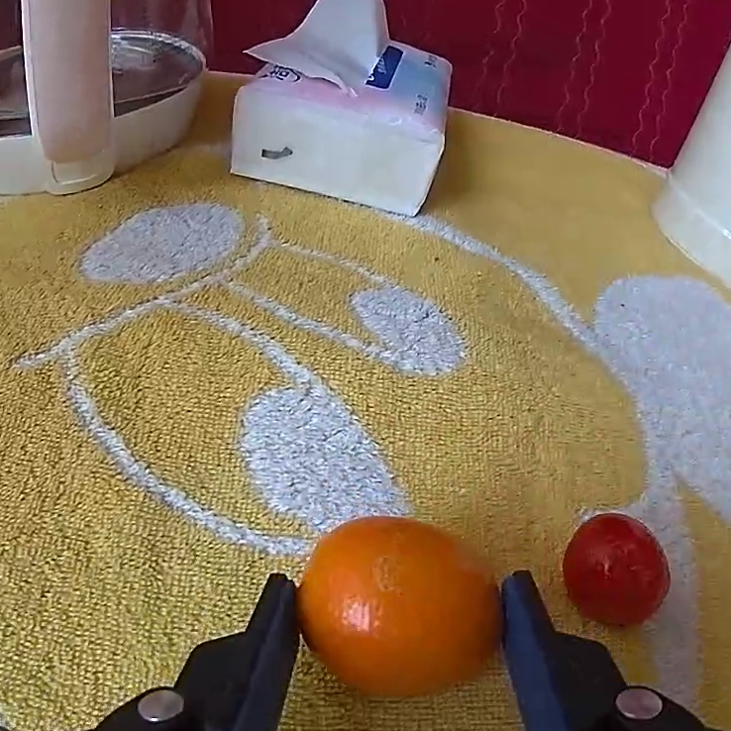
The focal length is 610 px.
1. Camera-to-tomato at (616, 568) range?
1) 204 mm 2) 423 mm 3) 142 mm 4) 294 mm
3) 142 mm
2. need width of the orange at (396, 603)
1) 19 mm 2) 38 mm
2) 38 mm
3. What's the distance from my viewpoint to the orange at (396, 603)?
1) 101 mm 2) 150 mm 3) 68 mm
1) 101 mm
